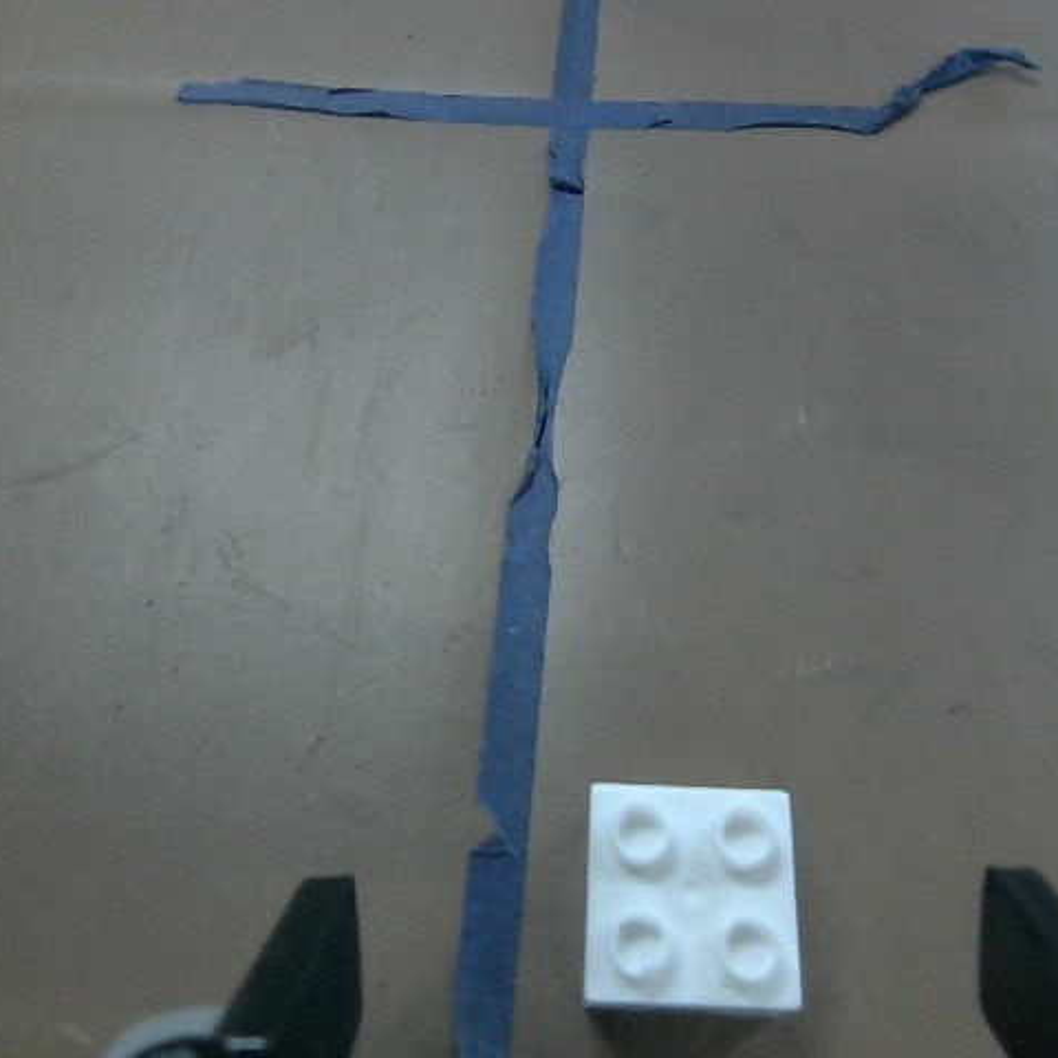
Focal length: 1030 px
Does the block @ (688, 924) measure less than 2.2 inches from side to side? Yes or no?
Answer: Yes.
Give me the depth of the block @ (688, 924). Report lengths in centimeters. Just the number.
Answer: 15
